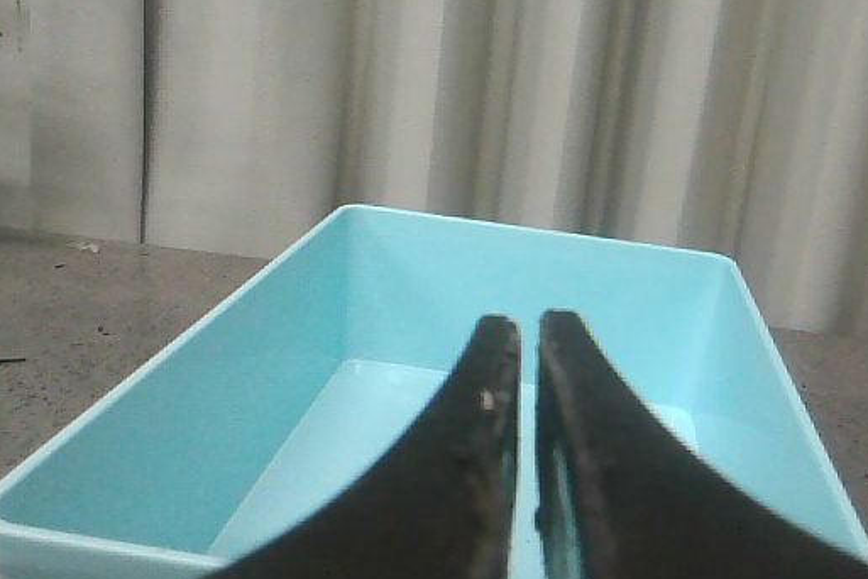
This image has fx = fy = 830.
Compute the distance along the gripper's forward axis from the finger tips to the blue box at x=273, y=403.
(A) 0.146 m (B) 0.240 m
B
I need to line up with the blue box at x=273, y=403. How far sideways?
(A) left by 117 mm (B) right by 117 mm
A
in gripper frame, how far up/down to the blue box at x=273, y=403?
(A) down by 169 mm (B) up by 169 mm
A
